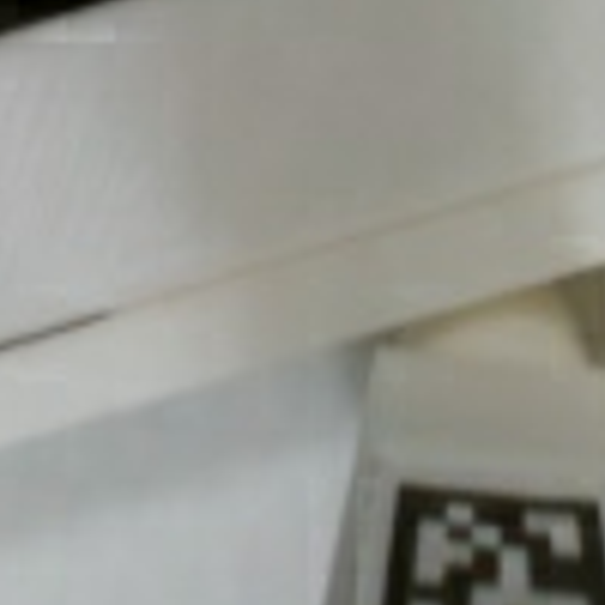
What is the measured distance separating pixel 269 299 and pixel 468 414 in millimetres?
38

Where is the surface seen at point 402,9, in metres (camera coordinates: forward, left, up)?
(0.117, -0.012, 0.020)

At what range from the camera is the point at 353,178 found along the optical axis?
0.12 m

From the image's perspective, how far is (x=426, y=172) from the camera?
119 mm

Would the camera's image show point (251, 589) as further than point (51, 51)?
Yes

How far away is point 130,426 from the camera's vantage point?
0.515 feet

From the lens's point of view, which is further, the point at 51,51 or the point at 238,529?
the point at 238,529

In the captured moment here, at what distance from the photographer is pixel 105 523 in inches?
6.29

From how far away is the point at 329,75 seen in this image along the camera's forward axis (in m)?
0.12

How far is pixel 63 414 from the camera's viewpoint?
131mm

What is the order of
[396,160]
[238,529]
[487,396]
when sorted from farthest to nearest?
[238,529] > [396,160] > [487,396]

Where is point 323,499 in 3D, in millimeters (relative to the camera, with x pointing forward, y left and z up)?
(153, -3, -17)

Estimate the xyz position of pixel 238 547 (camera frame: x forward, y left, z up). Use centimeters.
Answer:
(15.7, 1.0, -2.2)

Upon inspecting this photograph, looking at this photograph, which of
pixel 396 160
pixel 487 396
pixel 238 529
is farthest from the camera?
pixel 238 529

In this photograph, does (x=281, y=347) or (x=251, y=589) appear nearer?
(x=281, y=347)

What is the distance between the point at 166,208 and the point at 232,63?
0.01 meters

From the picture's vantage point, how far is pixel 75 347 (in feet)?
0.43

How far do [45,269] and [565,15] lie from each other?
0.07 metres

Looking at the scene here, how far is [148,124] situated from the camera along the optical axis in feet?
0.41

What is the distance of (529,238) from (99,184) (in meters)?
0.05

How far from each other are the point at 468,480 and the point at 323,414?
6.8 centimetres

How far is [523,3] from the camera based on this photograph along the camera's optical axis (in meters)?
0.11

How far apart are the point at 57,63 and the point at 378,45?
4.0 centimetres
